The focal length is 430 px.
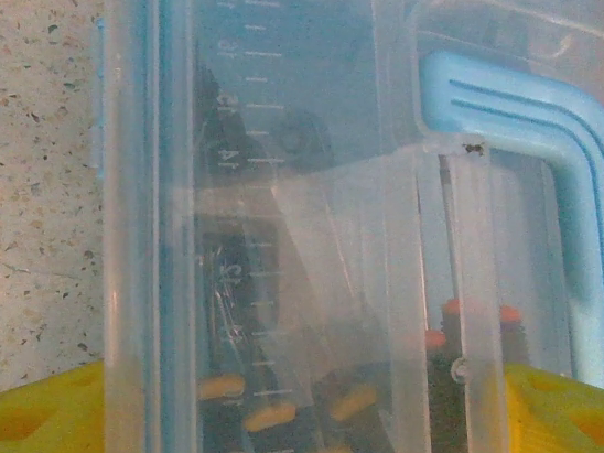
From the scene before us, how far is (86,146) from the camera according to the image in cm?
18.0

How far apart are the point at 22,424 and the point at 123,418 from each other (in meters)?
0.015

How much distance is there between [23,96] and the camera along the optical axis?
17.2 cm

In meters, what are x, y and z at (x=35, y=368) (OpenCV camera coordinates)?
(-0.103, 0.055, 0.165)

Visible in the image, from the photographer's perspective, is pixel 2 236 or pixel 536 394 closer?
pixel 536 394

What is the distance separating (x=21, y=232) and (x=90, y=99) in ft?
0.202

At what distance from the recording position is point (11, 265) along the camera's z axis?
0.165m

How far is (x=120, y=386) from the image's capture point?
0.075m

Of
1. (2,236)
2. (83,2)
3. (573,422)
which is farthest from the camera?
(83,2)

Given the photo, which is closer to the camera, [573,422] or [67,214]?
[573,422]

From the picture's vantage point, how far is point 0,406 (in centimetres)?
7.1

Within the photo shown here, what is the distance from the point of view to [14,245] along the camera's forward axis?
0.166 meters

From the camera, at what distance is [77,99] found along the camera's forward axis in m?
0.180

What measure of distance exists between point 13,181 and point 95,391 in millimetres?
129

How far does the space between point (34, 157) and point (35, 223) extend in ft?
0.088

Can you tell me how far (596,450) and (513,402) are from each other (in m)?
0.021

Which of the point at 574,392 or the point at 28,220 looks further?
the point at 28,220

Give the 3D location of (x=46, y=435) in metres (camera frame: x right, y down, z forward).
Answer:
(-0.038, 0.031, 0.064)

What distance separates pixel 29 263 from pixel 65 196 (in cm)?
3.0

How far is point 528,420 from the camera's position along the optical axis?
75 millimetres

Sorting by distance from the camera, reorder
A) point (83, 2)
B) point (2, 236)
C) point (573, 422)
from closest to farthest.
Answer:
point (573, 422) < point (2, 236) < point (83, 2)

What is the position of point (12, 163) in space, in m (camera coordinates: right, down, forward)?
(-0.114, -0.025, 0.168)

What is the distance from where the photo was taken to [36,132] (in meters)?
0.173
